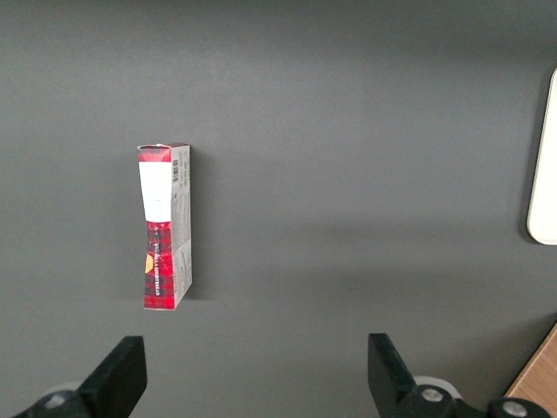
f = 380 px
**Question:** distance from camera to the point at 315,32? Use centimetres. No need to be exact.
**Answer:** Somewhere near 50 centimetres.

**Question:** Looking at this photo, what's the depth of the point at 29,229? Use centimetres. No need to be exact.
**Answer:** 55 centimetres, roughly.

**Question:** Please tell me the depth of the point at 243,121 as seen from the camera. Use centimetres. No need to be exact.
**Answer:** Roughly 53 centimetres from the viewpoint.

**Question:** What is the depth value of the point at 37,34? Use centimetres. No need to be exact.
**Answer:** The camera is 51 centimetres from the point at 37,34.

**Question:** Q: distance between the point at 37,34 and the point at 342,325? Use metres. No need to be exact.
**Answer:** Just about 0.59 metres.

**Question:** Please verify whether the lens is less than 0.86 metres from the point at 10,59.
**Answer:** yes

